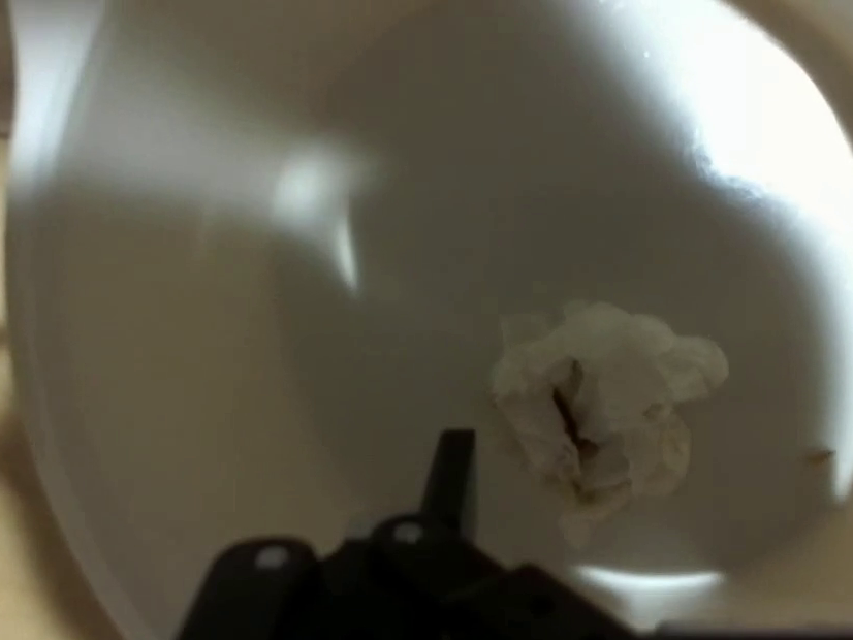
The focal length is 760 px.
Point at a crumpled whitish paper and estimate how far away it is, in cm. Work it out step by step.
Pixel: (620, 383)
Edges: (519, 448), (713, 342)
Size in the image = √((713 - 519)² + (448 - 342)²) = 221 px
Actual size ≈ 5.3 cm
Depth = focal length · actual size / size in the image = 760 · 5.3 / 221 = 18.2 cm
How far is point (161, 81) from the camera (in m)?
0.136
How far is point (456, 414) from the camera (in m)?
0.214
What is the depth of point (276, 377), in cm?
20.6
